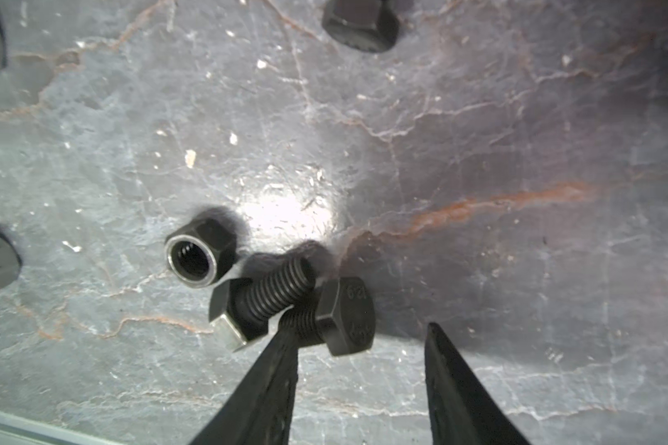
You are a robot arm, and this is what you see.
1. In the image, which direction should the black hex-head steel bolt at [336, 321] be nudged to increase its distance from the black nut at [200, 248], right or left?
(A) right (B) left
(A) right
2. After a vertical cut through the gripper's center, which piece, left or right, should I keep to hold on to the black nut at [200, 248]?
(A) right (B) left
(B) left
